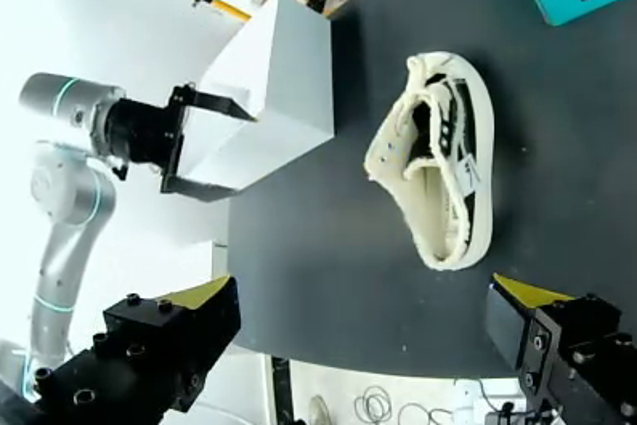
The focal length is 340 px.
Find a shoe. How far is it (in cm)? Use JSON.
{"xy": [438, 153], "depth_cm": 31.1}
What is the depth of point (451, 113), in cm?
33.5
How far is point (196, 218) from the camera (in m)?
1.508
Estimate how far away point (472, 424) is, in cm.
81.0
